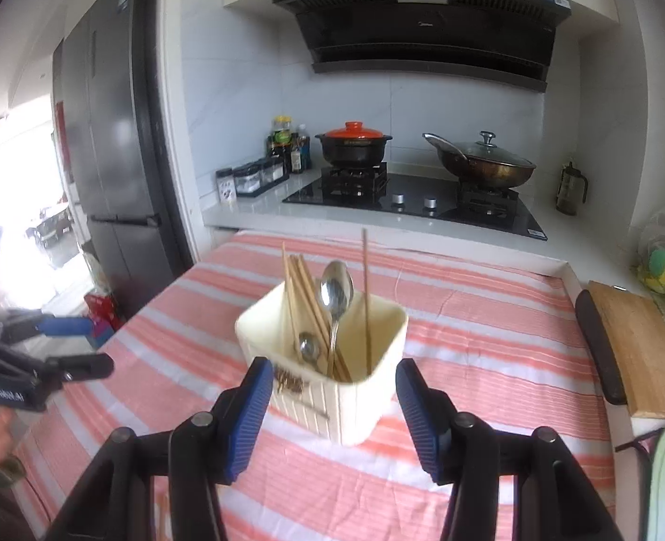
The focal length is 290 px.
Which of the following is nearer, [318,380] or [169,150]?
[318,380]

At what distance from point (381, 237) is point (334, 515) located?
573 millimetres

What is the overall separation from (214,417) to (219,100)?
1.007m

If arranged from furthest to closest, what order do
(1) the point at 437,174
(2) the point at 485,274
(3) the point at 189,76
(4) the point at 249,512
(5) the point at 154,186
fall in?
1. (1) the point at 437,174
2. (5) the point at 154,186
3. (3) the point at 189,76
4. (2) the point at 485,274
5. (4) the point at 249,512

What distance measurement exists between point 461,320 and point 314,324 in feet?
0.891

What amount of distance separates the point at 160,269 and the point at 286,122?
2.598 ft

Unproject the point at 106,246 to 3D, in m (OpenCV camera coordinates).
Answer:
(-1.168, -0.141, 1.161)

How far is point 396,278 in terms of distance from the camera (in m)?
0.576

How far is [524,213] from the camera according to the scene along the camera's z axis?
74.3 cm

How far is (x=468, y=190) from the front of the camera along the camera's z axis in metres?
0.761

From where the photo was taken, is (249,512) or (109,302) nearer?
(249,512)

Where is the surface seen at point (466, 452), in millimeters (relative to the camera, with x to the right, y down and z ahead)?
(35, 47, 59)

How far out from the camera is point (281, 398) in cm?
30.7

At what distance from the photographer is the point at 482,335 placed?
0.424 metres

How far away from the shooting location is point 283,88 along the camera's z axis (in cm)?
110.1

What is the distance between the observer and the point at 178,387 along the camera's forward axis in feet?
1.179

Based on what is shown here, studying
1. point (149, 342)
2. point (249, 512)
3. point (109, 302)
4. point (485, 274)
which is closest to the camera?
point (249, 512)

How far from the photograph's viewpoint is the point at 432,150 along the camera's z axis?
3.409 ft

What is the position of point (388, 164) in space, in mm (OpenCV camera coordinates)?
(233, -444, 1135)

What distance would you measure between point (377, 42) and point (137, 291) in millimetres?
1514

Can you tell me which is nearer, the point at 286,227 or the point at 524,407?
the point at 524,407

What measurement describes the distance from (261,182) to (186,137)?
0.322m

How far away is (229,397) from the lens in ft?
0.282
